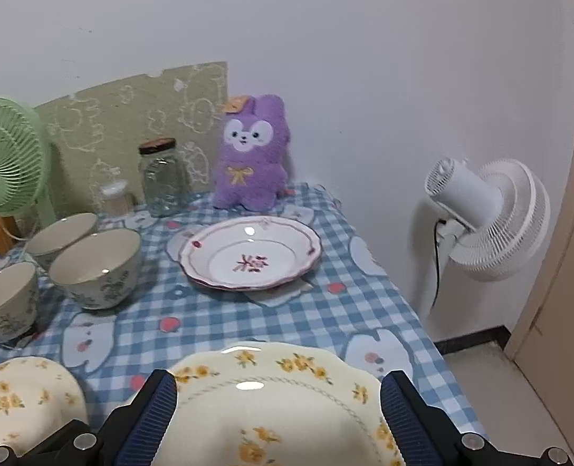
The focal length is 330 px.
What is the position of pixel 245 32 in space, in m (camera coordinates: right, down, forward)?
(-0.077, -0.399, 0.550)

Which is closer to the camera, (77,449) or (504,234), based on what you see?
(77,449)

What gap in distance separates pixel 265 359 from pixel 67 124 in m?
0.64

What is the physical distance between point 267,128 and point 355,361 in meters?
0.43

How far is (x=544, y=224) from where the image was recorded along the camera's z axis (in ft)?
1.62

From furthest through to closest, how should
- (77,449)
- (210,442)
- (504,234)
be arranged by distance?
(504,234) > (210,442) > (77,449)

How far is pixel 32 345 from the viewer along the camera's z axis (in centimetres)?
29.0

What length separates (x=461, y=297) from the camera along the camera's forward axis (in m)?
1.00

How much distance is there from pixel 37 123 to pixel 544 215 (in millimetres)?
896

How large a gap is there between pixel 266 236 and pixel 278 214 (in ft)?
0.37

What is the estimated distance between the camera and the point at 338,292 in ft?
1.21

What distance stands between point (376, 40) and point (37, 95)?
28.27 inches

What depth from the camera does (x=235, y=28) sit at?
1.777 feet

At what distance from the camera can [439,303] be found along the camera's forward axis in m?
0.99

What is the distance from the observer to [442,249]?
657mm

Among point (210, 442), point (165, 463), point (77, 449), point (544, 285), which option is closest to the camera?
point (77, 449)

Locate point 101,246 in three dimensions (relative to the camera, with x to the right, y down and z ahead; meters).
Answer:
(-0.245, 0.010, 0.382)

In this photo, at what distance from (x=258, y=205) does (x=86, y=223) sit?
298mm

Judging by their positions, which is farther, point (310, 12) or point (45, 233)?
point (310, 12)

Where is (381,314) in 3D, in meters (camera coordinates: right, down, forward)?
(0.102, 0.085, 0.331)

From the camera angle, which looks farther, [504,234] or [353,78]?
[353,78]

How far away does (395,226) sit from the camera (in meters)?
0.81

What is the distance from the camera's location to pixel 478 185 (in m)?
0.57
